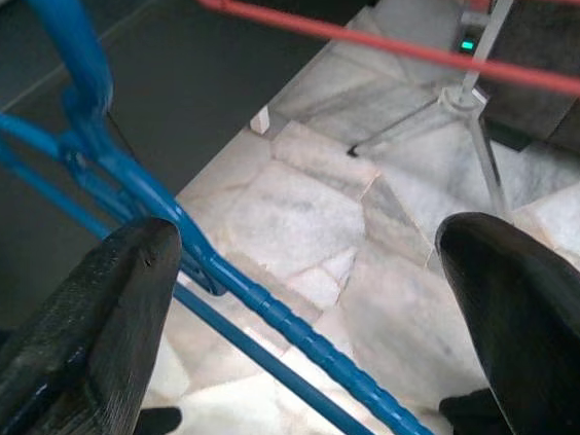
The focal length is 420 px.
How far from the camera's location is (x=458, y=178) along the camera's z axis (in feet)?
3.281

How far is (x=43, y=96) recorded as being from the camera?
1.580 ft

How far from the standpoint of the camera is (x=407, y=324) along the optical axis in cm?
84.7

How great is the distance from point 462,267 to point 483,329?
0.014 m

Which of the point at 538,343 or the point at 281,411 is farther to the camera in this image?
the point at 281,411

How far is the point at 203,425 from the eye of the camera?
783 mm

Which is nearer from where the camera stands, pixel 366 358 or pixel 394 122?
pixel 366 358

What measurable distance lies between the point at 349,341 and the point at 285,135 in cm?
55.8

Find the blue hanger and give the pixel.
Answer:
(150, 195)

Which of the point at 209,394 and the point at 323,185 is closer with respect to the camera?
the point at 209,394

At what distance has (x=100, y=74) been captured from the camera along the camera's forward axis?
114 mm

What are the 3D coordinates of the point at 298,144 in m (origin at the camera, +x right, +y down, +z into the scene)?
(0.024, -0.192, 1.090)

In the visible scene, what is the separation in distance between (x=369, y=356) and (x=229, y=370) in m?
0.279

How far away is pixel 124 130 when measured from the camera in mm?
582

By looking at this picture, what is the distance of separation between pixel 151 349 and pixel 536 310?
0.070m

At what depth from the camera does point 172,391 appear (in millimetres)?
817

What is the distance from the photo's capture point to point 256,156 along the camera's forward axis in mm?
1082

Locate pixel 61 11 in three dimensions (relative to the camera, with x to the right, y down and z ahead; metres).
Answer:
(-0.052, -0.046, 0.092)
